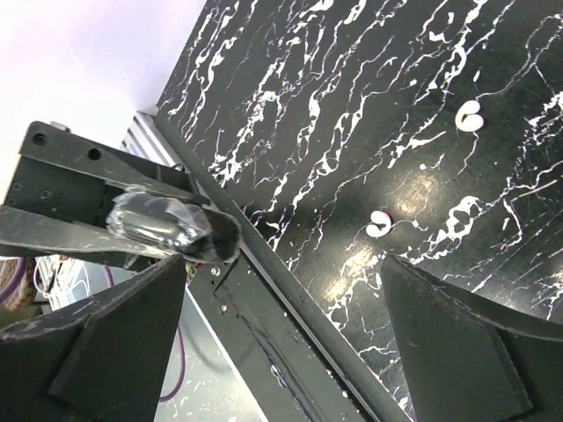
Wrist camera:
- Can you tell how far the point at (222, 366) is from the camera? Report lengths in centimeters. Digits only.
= 49.8
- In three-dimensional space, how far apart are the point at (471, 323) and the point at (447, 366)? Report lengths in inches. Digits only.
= 0.8
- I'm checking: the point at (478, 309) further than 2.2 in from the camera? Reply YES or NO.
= YES
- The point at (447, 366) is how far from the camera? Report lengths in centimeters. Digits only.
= 8.8
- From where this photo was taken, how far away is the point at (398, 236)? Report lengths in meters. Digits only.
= 0.357
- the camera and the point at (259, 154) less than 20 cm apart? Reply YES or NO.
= NO
